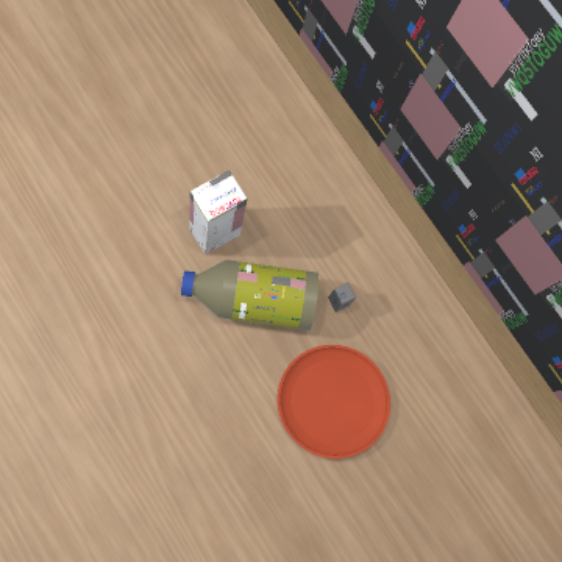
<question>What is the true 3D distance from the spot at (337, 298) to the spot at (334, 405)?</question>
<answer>approximately 13 centimetres</answer>
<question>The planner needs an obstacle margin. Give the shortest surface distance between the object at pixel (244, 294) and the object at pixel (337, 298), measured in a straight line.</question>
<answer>approximately 2 centimetres</answer>
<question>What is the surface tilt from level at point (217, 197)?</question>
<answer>approximately 0°</answer>
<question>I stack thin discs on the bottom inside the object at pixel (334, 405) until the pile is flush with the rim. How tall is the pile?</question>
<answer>approximately 1 centimetre</answer>
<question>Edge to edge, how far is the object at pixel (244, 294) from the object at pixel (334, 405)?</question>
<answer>approximately 2 centimetres</answer>
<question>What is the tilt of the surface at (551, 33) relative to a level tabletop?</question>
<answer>approximately 90°</answer>
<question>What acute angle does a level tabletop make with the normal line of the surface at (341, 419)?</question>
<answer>approximately 90°</answer>
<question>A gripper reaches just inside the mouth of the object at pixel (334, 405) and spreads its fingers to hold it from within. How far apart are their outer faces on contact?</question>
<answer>approximately 13 centimetres</answer>
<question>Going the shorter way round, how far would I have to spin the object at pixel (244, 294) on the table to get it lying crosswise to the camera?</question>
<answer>approximately 7°</answer>
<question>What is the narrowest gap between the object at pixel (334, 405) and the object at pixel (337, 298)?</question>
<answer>approximately 4 centimetres</answer>
